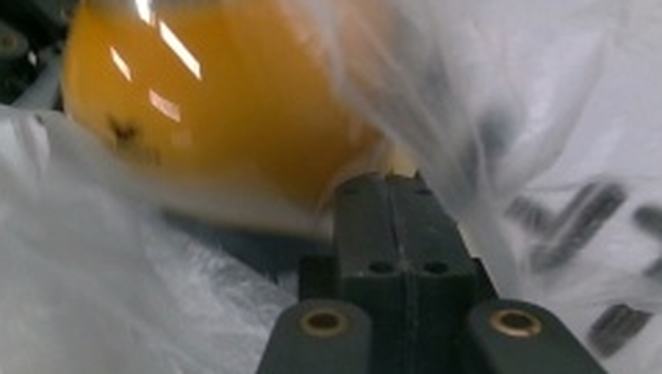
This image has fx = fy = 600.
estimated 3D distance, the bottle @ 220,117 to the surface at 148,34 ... 1.7 cm
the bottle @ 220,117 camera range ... 9.3 cm
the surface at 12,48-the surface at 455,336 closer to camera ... The surface at 455,336
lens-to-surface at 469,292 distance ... 8.0 cm
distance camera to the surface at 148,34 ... 8.3 cm
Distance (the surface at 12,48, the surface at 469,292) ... 13.0 cm
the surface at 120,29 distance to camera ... 8.3 cm
